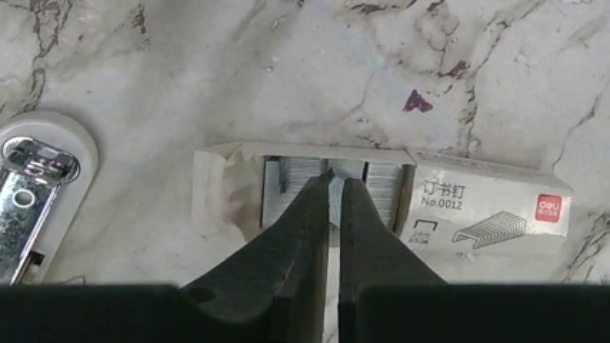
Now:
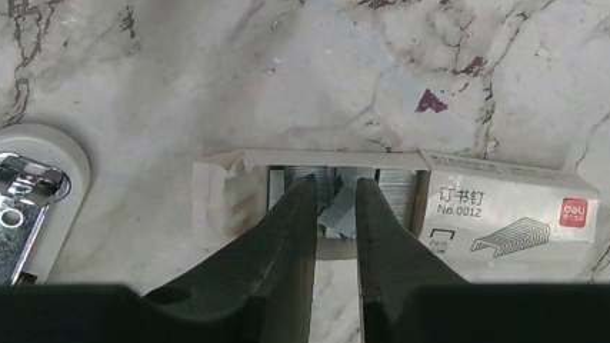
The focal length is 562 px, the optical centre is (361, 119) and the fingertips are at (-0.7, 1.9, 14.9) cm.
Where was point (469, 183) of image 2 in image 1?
[451, 178]
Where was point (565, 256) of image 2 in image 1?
[541, 250]
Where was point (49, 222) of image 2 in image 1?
[58, 203]
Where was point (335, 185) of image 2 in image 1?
[326, 176]
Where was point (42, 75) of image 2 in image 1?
[57, 65]
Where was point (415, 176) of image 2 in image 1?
[401, 170]
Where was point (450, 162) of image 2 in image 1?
[434, 158]
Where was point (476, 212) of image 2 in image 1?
[457, 205]
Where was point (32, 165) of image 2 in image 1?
[45, 148]
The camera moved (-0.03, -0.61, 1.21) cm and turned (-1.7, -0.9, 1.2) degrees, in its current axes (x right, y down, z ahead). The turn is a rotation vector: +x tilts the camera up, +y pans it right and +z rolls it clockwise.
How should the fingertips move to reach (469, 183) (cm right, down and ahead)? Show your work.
Same point in image 1: (451, 178)
Lens distortion: small
Without the rotation = (451, 178) rotated by (1.7, 0.9, -1.2) degrees = (461, 159)
Disparity in y = 159 − 183 = -24 px
Pixels from centre = 159 − 119 = 40 px
Depth = (focal length × move down − pixels from centre × move ahead) / disparity = (562 × (-0.61) − 40 × 1.21) / (-24) = (-342.82 − 48.4) / (-24) = -391.22 / (-24) = 16.3 cm
Right of the camera = (x − centre x) × depth / focal length = (469 − 361) × 16.3 / 562 = 3.1 cm
Down from the camera = (y − centre y) × depth / focal length = (183 − 119) × 16.3 / 562 = 1.9 cm
Offset = (right, down, depth) − fingertips = (3.1, 1.9, 16.3) − (-0.7, 1.9, 14.9) = (3.8, 0.0, 1.4) cm
Would the fingertips close on that exact spot? maybe
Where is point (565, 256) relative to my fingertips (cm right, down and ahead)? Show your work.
Same point in image 1: (541, 250)
Lens distortion: small
Without the rotation = (541, 250) rotated by (1.7, 0.9, -1.2) degrees = (552, 229)
Disparity in y = 229 − 256 = -27 px
Pixels from centre = 229 − 119 = 110 px
Depth = (focal length × move down − pixels from centre × move ahead) / disparity = (562 × (-0.61) − 110 × 1.21) / (-27) = (-342.82 − 133.1) / (-27) = -475.92 / (-27) = 17.6 cm
Right of the camera = (x − centre x) × depth / focal length = (565 − 361) × 17.6 / 562 = 6.4 cm
Down from the camera = (y − centre y) × depth / focal length = (256 − 119) × 17.6 / 562 = 4.3 cm
Offset = (right, down, depth) − fingertips = (6.4, 4.3, 17.6) − (-0.7, 1.9, 14.9) = (7.1, 2.4, 2.7) cm
Would the fingertips close on that exact spot? no
